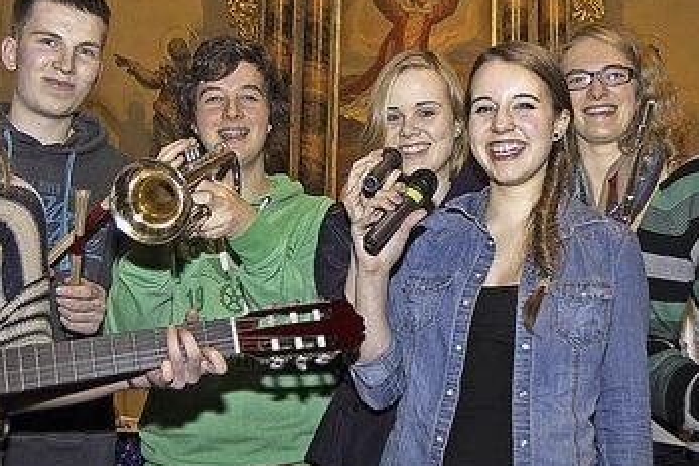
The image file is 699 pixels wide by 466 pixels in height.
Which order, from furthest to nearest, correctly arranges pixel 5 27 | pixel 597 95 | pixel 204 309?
pixel 5 27 → pixel 597 95 → pixel 204 309

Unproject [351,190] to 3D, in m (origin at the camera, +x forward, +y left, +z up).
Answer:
(2.40, 0.00, 0.10)

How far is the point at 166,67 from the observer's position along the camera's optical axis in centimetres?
939

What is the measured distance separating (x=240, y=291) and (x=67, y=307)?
0.48m

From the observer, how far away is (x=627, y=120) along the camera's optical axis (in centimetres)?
361

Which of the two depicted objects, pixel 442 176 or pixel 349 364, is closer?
pixel 349 364

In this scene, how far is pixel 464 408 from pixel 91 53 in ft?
5.54

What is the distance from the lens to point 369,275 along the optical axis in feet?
7.99

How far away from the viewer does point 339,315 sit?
2374mm

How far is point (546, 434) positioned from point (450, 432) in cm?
21

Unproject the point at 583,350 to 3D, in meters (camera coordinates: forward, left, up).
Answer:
(2.35, -0.52, -0.26)

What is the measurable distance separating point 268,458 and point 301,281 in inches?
19.6

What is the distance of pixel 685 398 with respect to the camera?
2.61 meters

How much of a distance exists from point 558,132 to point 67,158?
1.51 metres

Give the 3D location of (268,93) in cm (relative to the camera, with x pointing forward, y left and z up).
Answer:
(333, 26, 44)

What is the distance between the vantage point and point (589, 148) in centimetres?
366

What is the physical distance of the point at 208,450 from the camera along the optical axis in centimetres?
284

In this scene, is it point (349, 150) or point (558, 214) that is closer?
point (558, 214)

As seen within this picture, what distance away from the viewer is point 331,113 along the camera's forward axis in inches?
376

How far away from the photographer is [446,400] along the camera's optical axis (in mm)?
2349

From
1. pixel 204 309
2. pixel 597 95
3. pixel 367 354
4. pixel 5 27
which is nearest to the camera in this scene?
pixel 367 354

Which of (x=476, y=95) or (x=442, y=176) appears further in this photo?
(x=442, y=176)

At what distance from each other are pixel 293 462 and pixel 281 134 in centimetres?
112
